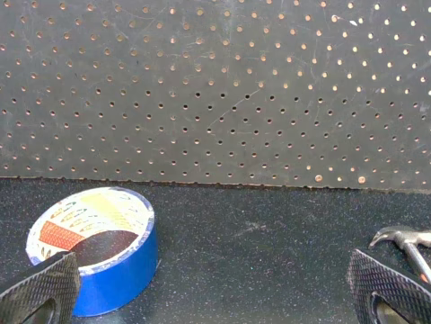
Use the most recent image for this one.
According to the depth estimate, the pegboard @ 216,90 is 12 inches from the camera.
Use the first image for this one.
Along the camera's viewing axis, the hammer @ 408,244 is 10 inches out.
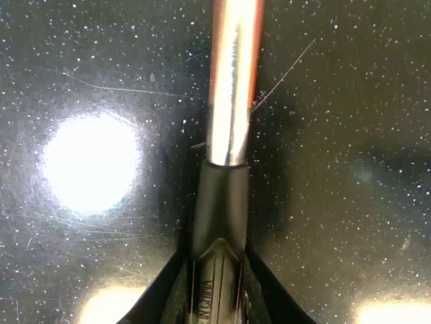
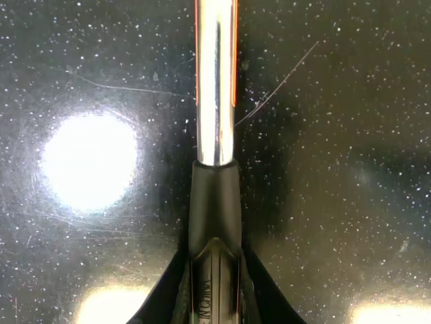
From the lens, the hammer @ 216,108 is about 3 inches away.
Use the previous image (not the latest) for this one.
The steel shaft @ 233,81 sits 3 inches from the camera.
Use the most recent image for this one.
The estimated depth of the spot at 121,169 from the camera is 3 inches.
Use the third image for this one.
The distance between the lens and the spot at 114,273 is 4 inches.
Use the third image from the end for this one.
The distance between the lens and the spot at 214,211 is 12 inches.
